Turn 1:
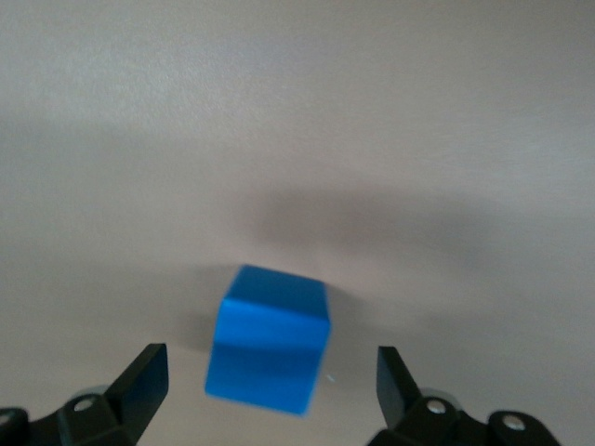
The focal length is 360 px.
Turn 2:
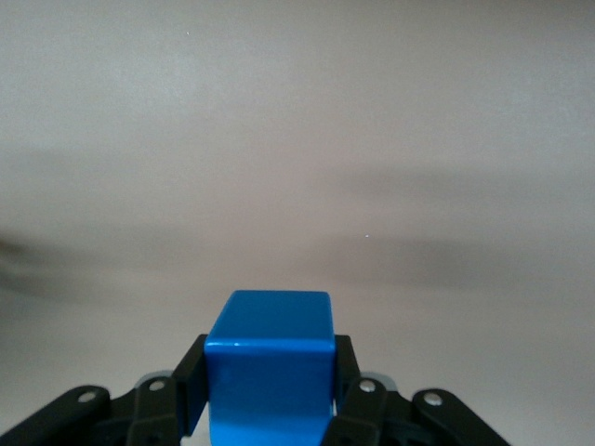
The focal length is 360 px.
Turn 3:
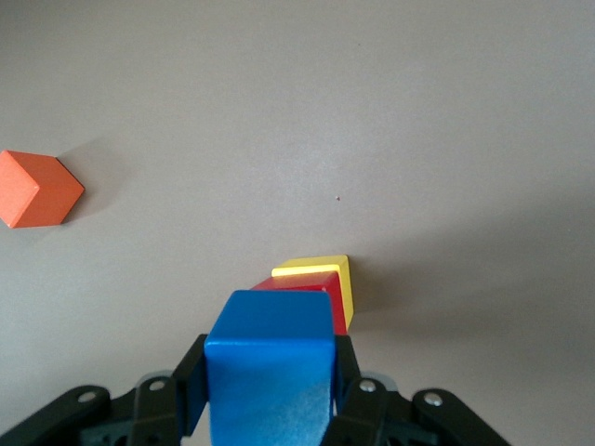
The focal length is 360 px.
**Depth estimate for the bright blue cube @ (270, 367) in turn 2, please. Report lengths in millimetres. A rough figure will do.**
139

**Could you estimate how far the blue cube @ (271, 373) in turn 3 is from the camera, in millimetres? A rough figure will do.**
137

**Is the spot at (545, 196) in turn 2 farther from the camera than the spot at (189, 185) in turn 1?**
Yes

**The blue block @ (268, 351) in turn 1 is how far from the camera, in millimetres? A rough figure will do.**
162

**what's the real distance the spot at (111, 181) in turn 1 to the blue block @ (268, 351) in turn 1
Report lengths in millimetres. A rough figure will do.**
122

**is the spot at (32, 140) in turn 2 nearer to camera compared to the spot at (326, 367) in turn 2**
No

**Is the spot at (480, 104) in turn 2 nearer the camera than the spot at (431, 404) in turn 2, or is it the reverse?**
spot at (431, 404) in turn 2

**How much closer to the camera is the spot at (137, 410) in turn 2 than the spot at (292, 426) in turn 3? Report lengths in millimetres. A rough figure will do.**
40

